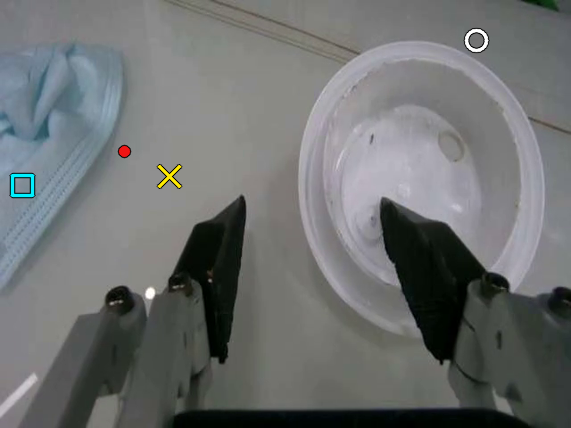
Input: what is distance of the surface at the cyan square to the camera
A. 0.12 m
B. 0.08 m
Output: A
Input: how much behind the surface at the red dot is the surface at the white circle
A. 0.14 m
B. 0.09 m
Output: A
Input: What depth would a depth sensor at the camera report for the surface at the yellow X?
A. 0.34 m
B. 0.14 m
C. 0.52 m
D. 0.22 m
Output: B
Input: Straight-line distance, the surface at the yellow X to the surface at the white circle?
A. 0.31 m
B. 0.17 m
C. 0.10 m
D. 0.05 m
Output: A
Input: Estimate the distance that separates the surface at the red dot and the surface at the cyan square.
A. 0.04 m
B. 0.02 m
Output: A
